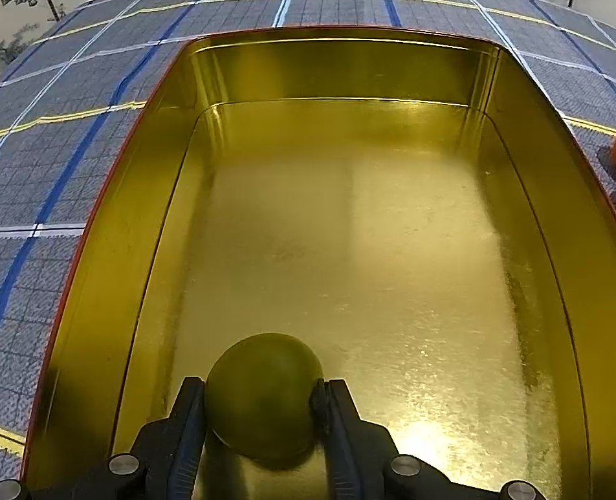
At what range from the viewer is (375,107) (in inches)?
8.70

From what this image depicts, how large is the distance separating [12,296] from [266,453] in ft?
0.493

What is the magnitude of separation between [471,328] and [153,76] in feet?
0.890

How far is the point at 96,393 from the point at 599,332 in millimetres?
176

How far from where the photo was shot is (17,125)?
0.832 feet

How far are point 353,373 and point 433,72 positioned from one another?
0.565ft

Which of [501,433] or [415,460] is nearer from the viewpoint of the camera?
[415,460]

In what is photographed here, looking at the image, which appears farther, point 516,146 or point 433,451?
point 516,146

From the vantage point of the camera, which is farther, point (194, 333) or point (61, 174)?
point (61, 174)

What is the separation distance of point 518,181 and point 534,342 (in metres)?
0.090

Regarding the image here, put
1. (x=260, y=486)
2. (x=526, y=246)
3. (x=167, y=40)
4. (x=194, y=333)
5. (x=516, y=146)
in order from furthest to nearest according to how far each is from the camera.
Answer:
1. (x=167, y=40)
2. (x=516, y=146)
3. (x=526, y=246)
4. (x=194, y=333)
5. (x=260, y=486)

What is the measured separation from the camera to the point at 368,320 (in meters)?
0.145

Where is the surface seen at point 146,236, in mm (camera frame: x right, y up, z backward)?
(-65, 6, -151)

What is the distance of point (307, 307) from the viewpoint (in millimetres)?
149

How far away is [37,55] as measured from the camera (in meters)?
0.352

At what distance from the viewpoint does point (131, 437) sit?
11.8 centimetres

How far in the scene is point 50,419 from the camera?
0.082 m

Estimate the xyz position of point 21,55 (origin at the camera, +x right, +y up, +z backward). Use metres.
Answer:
(-0.353, 0.263, -0.366)

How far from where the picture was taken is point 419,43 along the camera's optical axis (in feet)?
0.626

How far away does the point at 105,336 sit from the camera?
0.117 metres

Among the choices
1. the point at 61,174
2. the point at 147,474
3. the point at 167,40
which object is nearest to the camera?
the point at 147,474

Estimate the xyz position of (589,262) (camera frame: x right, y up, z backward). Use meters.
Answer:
(0.109, -0.002, -0.125)

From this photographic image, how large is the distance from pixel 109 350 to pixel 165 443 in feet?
0.182
